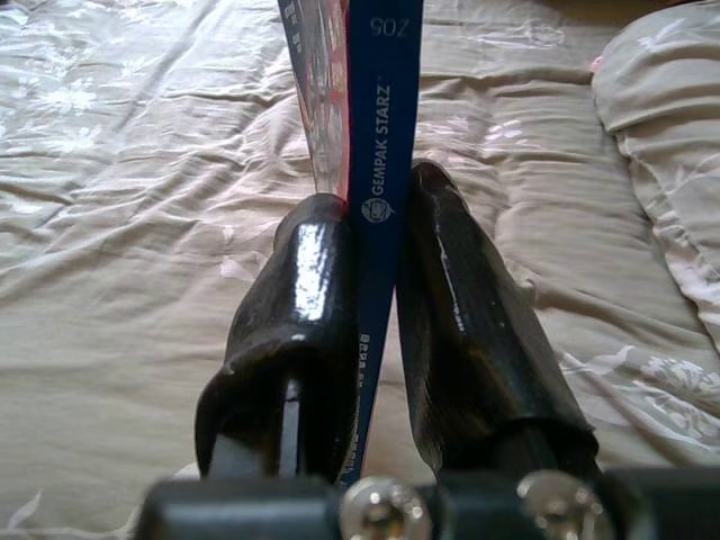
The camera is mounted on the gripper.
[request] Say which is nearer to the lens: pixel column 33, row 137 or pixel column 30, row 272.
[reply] Pixel column 30, row 272
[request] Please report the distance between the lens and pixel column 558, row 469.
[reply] 6.5 centimetres
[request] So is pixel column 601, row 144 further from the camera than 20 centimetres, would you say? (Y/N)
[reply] Y
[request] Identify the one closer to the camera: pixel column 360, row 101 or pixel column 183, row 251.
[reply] Pixel column 360, row 101
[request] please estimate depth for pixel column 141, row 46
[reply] 67.8 centimetres
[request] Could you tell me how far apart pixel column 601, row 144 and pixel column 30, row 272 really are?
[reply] 60.1 centimetres
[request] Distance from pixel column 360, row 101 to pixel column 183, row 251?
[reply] 37.1 centimetres
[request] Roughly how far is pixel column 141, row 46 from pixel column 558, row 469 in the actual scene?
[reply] 79.8 centimetres
